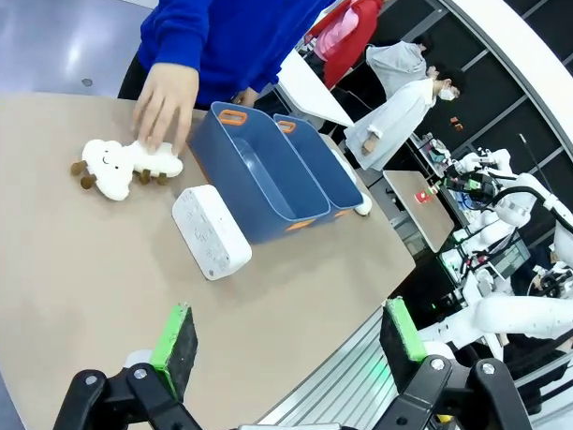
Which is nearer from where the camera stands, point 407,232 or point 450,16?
point 407,232

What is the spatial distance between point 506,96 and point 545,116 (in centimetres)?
57.1

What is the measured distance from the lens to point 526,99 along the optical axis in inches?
128.79

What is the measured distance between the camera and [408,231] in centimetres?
216.5

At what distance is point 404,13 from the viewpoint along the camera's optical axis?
149.59 inches

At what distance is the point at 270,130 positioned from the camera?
0.762 m

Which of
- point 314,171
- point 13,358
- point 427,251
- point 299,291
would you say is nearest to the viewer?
point 13,358

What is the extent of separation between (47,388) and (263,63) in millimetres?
803

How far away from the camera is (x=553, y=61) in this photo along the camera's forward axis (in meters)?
2.803

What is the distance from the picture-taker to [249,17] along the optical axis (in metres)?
0.640

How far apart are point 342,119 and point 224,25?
3.664 ft

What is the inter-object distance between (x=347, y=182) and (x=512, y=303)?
58.0cm

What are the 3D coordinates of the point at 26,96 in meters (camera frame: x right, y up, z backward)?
(-0.417, 0.192, -0.407)

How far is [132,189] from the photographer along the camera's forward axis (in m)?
0.485

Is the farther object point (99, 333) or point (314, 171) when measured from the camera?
point (314, 171)

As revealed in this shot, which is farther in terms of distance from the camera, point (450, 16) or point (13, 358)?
point (450, 16)

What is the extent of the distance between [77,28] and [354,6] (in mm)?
2002

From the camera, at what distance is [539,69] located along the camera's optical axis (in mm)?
2958

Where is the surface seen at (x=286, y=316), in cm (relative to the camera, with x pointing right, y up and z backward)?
(0.1, -17.3, -56.4)

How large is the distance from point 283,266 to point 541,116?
13.925ft

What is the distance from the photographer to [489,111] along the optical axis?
11.831 ft

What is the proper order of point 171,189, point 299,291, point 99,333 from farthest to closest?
point 299,291
point 171,189
point 99,333

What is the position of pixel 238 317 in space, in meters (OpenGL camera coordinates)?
(-0.073, -0.153, -0.493)
